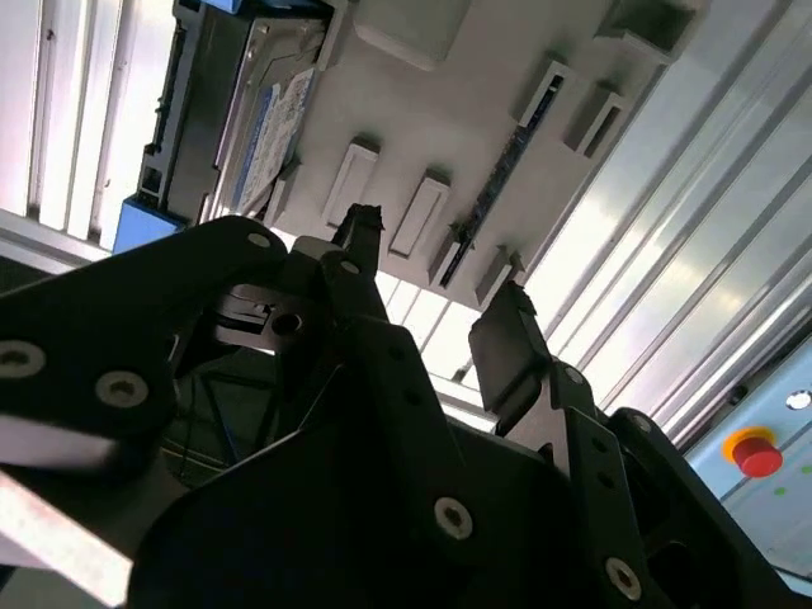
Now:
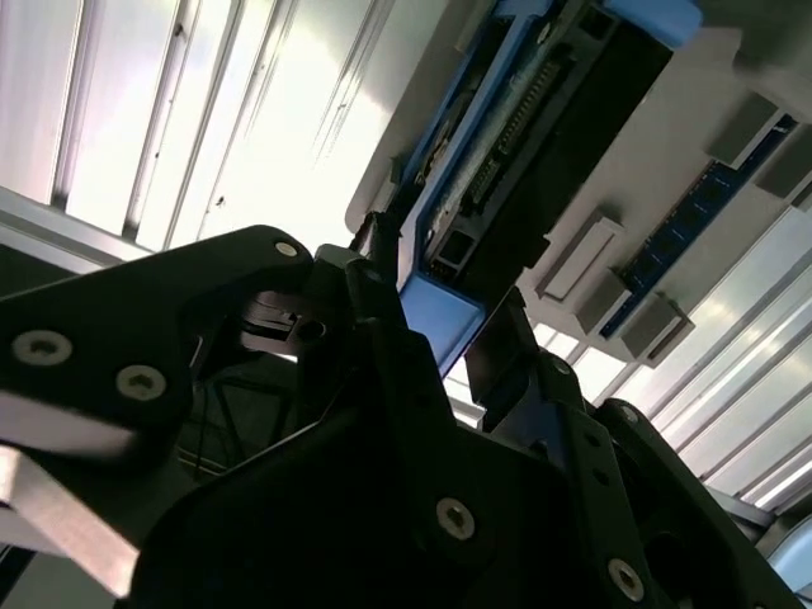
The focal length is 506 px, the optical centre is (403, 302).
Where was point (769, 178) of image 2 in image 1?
[572, 134]
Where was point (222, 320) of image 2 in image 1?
on the gripper
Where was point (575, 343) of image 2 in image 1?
[439, 298]
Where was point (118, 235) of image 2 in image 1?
[24, 216]
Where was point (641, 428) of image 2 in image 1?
on the gripper
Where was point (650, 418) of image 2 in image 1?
hidden
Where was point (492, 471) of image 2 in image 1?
on the gripper
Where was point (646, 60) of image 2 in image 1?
[233, 27]
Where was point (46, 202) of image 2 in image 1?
out of view
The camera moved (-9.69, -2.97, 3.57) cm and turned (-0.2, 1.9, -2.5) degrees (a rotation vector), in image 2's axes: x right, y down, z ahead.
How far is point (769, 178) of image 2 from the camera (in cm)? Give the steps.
In image 1: (572, 134)
Lens distortion: small
Corrected for the turn = (572, 134) rotated by (0.2, -1.9, 2.5) degrees = (561, 141)
Parallax in x = 561 − 769 = -208 px
Pixels from centre = 561 − 403 = 158 px
Depth = (focal length × move right − pixels from centre × move ahead) ÷ parallax = (506 × (-9.69) − 158 × 3.57) ÷ (-208) = (-4903.14 − 564.06) ÷ (-208) = -5467.2 ÷ (-208) = 26.3 cm
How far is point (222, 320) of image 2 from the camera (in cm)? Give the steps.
In image 1: it moves with the camera, so can't triangulate
Estimated depth ≈ 9.3 cm
